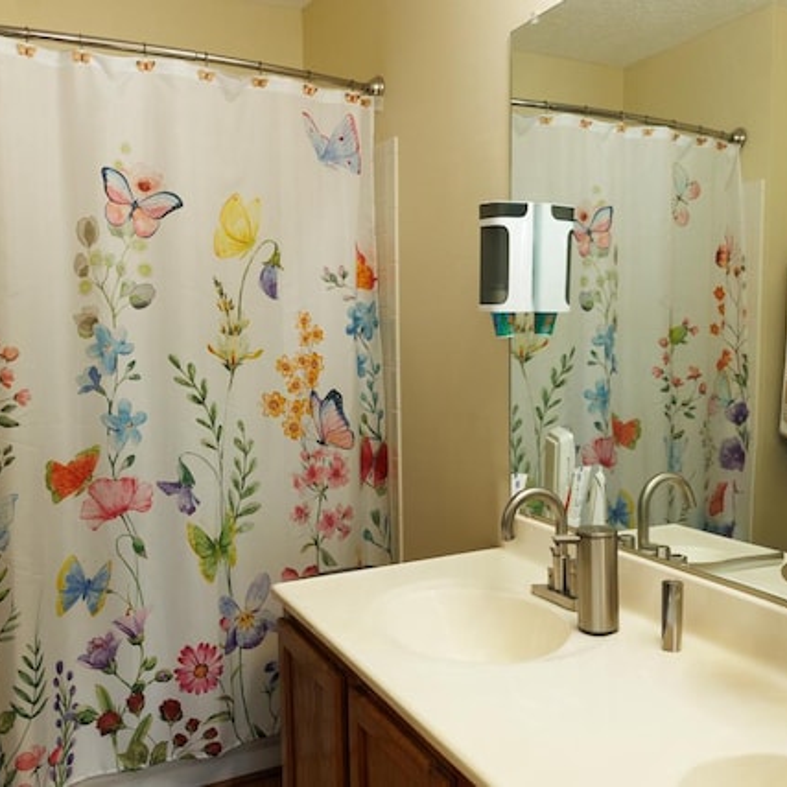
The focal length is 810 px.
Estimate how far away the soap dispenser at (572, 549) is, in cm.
134.8
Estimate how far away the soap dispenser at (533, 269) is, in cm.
163.1
